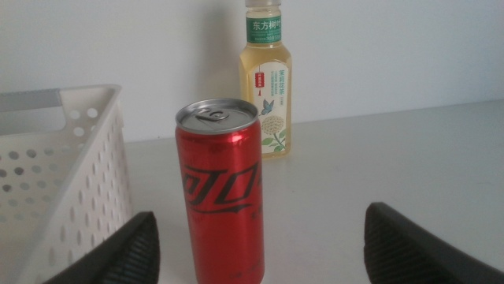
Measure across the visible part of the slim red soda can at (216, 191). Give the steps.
Real span ≈ 5.4 cm
Edge pixels: (183, 193), (261, 189)
Apparent span = sqrt((261 - 183)^2 + (193 - 189)^2) = 78 px
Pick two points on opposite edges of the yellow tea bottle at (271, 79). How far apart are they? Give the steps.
Real span ≈ 6.1 cm
Edge pixels: (240, 79), (290, 79)
Apparent span = 290 - 240 = 50 px
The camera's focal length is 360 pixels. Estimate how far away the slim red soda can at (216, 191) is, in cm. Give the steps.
Depth = focal length * real span / apparent span = 360 * 5.4 / 78 = 24.9 cm
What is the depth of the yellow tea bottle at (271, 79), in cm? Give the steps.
Depth = focal length * real span / apparent span = 360 * 6.1 / 50 = 43.9 cm
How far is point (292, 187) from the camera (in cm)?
42.1
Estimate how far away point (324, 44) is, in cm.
51.6
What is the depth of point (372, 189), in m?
0.410
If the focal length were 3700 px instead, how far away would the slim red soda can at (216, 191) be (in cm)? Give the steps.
Depth = focal length * real span / apparent span = 3700 * 5.4 / 78 = 256.2 cm
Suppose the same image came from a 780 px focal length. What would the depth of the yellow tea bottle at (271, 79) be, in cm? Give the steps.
Depth = focal length * real span / apparent span = 780 * 6.1 / 50 = 95.2 cm
